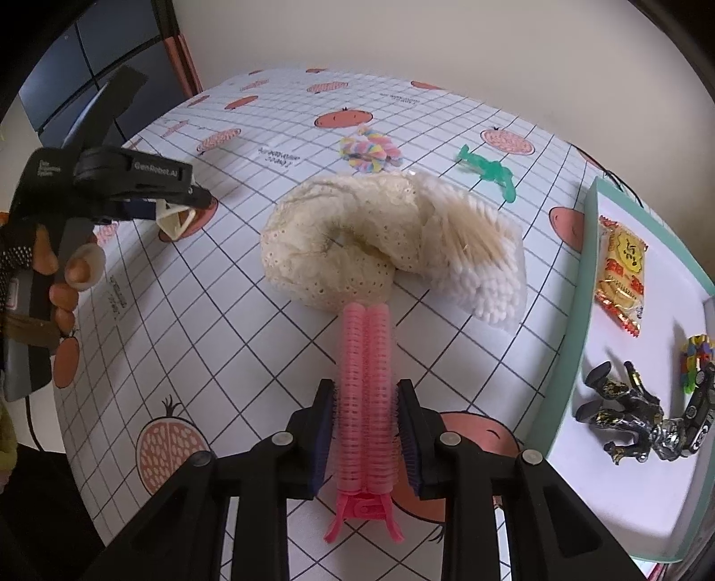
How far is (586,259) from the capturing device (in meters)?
0.149

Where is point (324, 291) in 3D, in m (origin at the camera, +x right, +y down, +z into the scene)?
(-0.020, -0.013, 0.144)

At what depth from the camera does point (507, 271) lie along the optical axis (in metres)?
0.129

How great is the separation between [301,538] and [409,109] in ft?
1.419

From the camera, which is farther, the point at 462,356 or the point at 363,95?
the point at 363,95

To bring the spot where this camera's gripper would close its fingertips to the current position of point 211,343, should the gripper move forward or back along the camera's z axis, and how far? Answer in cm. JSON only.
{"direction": "forward", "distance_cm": 2.5}

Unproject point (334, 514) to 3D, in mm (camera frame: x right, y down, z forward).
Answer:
(-14, 98, 109)

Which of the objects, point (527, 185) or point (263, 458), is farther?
point (527, 185)

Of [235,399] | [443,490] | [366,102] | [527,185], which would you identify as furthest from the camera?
[366,102]

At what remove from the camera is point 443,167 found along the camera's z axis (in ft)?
0.708

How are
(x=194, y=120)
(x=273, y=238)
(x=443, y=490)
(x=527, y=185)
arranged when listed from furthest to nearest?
(x=194, y=120) > (x=527, y=185) > (x=273, y=238) > (x=443, y=490)

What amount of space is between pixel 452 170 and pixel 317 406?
0.224 m

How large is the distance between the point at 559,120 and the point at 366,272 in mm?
453

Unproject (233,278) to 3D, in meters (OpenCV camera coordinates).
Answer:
(-0.090, -0.026, 0.175)

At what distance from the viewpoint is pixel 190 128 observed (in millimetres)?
356

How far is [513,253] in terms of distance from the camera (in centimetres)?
13.8

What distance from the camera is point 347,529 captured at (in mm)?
105

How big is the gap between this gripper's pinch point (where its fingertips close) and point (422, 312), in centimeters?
5.6

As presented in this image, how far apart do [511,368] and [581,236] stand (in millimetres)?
149

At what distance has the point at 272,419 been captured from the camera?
0.133 metres

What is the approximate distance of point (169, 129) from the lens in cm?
38.8

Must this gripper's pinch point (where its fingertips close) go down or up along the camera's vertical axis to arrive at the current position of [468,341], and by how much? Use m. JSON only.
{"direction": "up", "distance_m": 0.022}

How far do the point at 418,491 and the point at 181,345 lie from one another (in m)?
0.167

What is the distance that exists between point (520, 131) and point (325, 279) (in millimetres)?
339

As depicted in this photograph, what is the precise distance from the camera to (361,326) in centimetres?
11.7

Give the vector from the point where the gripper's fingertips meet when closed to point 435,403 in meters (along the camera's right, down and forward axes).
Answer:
(0.036, 0.008, 0.002)
